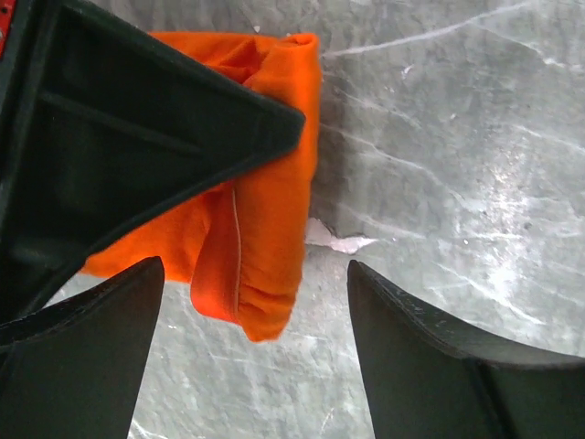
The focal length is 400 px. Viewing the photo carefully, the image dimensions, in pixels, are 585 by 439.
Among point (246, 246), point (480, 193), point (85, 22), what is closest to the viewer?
point (85, 22)

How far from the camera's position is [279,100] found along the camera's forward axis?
135 mm

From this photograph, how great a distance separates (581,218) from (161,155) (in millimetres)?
162

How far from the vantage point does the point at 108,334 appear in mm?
96

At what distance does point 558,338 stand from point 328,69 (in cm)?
15.4

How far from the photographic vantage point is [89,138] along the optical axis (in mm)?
101

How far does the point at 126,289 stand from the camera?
0.356ft

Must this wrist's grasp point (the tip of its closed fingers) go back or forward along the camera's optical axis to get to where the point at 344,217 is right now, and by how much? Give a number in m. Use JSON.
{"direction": "forward", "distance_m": 0.029}

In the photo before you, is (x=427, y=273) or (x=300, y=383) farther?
(x=300, y=383)

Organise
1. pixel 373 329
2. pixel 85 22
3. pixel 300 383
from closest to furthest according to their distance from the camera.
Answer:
1. pixel 85 22
2. pixel 373 329
3. pixel 300 383

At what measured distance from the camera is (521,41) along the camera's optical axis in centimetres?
14.7

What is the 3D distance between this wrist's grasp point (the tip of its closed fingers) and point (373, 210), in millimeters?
60

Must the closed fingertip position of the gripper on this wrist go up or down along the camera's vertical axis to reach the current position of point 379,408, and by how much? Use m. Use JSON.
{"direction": "down", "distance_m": 0.032}

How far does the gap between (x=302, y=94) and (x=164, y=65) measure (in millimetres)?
48

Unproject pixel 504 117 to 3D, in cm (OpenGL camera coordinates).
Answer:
(8.1, 3.9, -15.6)

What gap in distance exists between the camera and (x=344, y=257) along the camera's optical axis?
0.602 ft

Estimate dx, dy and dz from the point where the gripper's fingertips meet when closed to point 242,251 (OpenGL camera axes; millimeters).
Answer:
(-4, 7, 2)

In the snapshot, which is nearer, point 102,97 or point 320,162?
point 102,97

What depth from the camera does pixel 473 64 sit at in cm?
15.2

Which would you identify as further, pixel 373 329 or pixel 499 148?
pixel 499 148

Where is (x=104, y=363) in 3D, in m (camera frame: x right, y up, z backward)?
(-0.046, -0.035, -0.094)

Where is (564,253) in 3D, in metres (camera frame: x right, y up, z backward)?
(0.112, -0.014, -0.168)

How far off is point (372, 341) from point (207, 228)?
8.7 cm

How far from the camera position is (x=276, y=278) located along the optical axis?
14.7 cm

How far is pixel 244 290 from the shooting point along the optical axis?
0.487 feet

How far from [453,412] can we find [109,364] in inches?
3.13

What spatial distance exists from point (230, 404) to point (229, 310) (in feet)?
0.32
